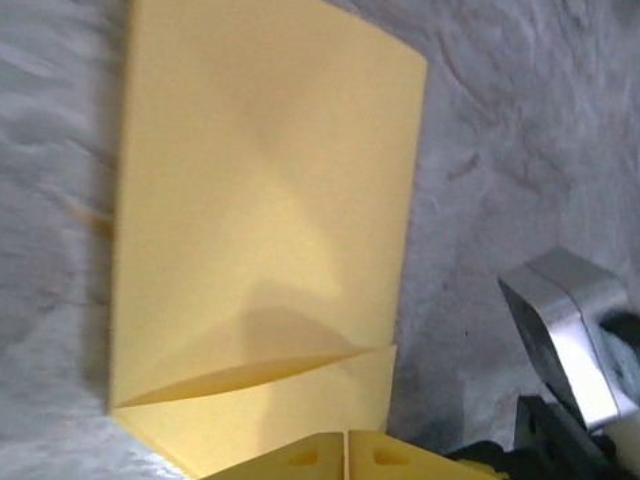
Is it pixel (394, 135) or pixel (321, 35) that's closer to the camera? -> pixel (321, 35)
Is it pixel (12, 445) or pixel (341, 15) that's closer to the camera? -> pixel (12, 445)
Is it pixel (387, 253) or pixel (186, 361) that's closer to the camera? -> pixel (186, 361)
